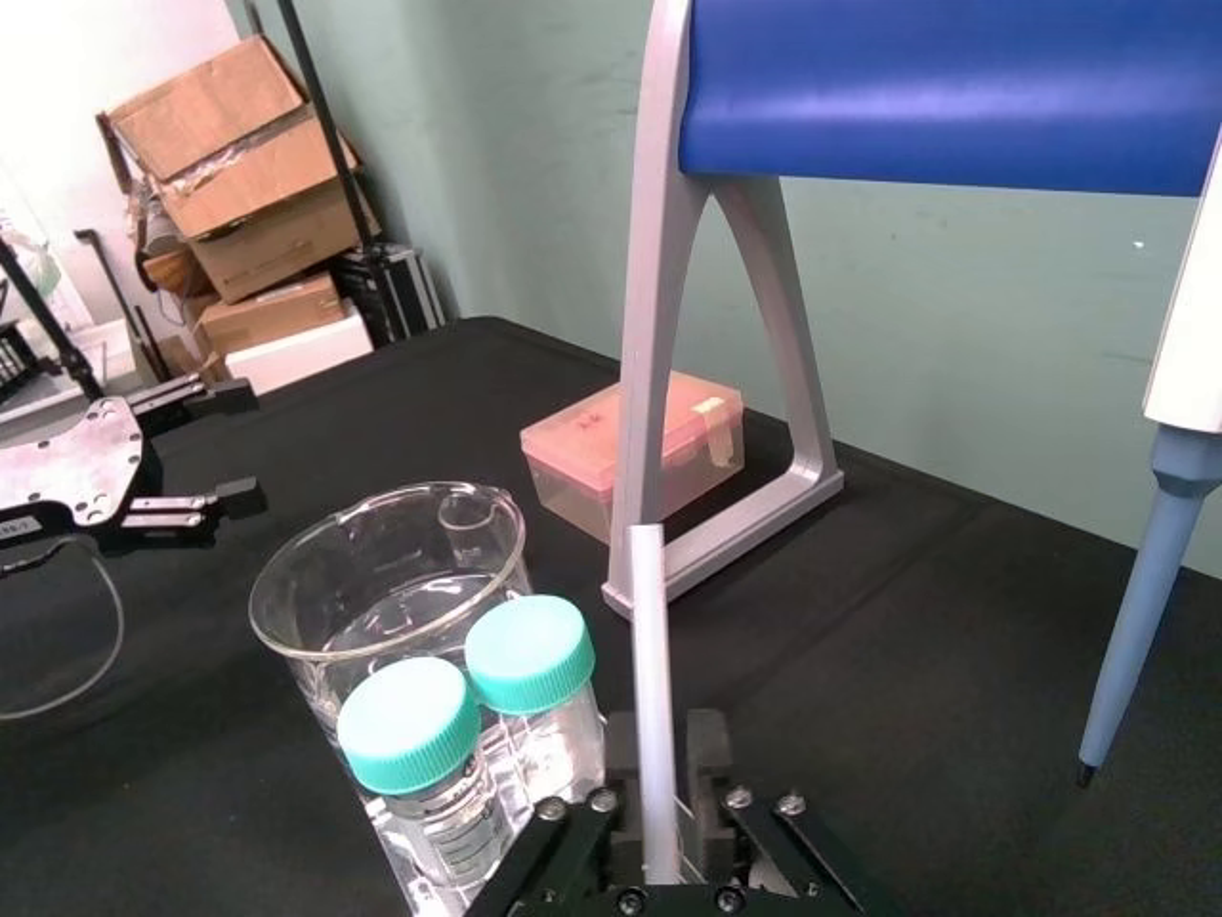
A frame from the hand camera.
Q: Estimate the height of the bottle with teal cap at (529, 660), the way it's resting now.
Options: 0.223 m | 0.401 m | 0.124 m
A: 0.124 m
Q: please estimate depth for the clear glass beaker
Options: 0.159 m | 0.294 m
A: 0.294 m
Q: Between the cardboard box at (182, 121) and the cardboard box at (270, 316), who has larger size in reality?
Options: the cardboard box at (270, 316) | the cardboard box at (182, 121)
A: the cardboard box at (182, 121)
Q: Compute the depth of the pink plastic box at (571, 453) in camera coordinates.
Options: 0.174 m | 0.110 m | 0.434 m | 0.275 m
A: 0.434 m
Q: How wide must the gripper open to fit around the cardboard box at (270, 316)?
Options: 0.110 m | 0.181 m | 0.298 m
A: 0.110 m
